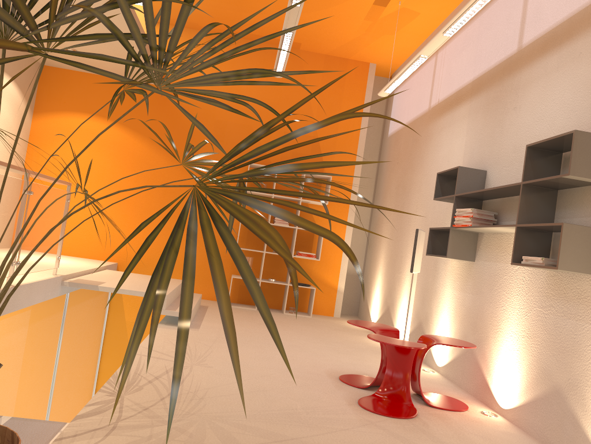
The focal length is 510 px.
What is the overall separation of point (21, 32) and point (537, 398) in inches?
132

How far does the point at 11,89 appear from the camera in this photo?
6452 millimetres

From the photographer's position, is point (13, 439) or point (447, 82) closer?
point (13, 439)

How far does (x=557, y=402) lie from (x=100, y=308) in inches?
221

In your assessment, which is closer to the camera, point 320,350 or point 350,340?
point 320,350

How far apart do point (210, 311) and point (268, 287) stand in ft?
4.36

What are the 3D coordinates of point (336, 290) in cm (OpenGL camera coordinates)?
(60, -101, -759)

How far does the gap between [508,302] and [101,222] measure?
558cm

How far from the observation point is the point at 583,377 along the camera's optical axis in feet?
9.40

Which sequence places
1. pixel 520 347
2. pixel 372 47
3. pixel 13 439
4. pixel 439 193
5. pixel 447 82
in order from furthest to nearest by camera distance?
pixel 372 47 → pixel 447 82 → pixel 439 193 → pixel 520 347 → pixel 13 439

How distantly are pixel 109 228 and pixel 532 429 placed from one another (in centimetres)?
588

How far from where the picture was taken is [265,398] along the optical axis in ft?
10.5

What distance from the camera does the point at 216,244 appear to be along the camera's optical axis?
1182 millimetres

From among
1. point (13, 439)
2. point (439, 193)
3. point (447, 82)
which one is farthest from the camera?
point (447, 82)

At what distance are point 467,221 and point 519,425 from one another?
1503 mm

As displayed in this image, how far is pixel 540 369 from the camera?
325cm

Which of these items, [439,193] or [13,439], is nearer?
[13,439]

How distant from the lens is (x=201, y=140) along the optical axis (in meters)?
7.42

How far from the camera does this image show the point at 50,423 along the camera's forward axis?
3447 mm

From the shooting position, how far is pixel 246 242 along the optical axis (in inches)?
294

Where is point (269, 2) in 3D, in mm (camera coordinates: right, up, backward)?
(-314, 2679, -6260)

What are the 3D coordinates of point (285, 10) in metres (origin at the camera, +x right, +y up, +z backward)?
(-0.03, 0.63, -1.53)

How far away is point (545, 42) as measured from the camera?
3.78m
